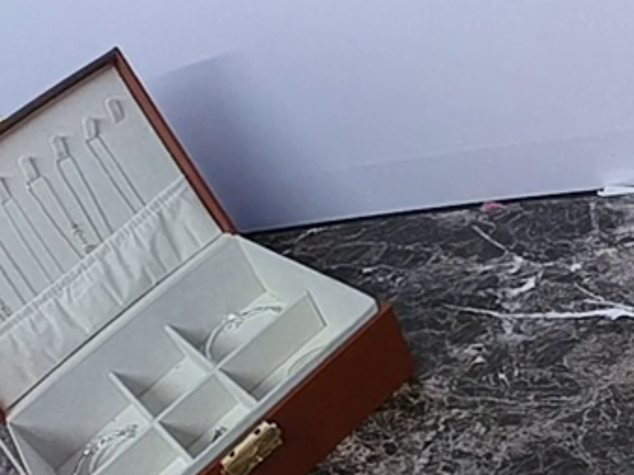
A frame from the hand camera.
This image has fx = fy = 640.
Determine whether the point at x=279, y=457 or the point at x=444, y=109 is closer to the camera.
point at x=279, y=457

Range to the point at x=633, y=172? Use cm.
48.4

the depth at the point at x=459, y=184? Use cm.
54.6

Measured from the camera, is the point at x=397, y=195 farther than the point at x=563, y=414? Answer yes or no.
Yes

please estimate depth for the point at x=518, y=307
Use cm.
40.5

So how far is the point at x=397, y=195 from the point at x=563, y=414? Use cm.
28.7

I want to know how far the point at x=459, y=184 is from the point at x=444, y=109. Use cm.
7.3

